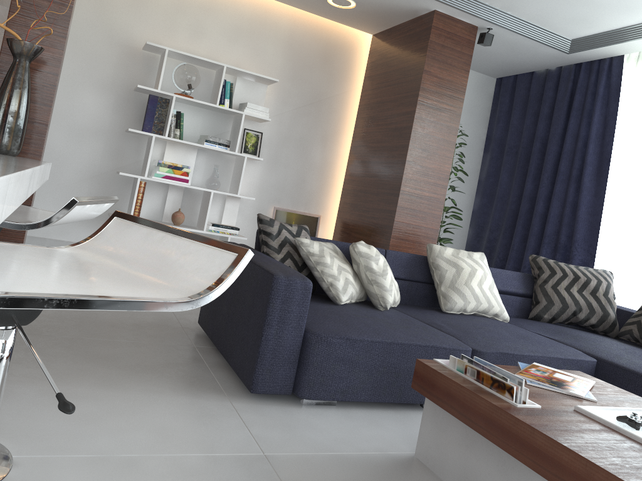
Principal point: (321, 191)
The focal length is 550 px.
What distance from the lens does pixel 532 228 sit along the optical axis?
5.24 m

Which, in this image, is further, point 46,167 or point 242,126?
point 242,126

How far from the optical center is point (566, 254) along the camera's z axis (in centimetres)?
495

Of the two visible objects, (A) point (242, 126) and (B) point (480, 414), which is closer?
(B) point (480, 414)

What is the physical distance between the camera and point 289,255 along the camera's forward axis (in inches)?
112

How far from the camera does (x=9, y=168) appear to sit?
2.64 feet

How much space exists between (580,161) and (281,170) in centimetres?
272

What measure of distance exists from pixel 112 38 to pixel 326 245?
2.89 metres

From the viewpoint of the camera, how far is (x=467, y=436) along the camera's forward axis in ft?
5.65

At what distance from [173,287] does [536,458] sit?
1.10 meters

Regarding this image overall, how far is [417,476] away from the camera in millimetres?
1779

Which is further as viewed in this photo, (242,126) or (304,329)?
(242,126)

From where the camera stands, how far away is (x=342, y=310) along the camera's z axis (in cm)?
261

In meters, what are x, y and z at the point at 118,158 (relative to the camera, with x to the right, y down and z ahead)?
(-1.72, -0.28, 4.70)

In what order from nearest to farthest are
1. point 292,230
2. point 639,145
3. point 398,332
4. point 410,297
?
point 398,332
point 292,230
point 410,297
point 639,145

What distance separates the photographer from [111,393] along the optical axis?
6.43 ft

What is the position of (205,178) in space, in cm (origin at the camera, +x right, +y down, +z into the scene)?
(-104, -12, 502)

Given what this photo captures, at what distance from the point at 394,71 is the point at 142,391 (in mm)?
3689

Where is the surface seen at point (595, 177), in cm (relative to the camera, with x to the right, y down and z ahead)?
(238, -12, 481)

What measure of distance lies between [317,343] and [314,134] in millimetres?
3439

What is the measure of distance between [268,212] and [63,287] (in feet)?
15.1

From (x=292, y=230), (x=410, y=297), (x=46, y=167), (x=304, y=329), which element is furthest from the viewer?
(x=410, y=297)

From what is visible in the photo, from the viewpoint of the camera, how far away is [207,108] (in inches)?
193
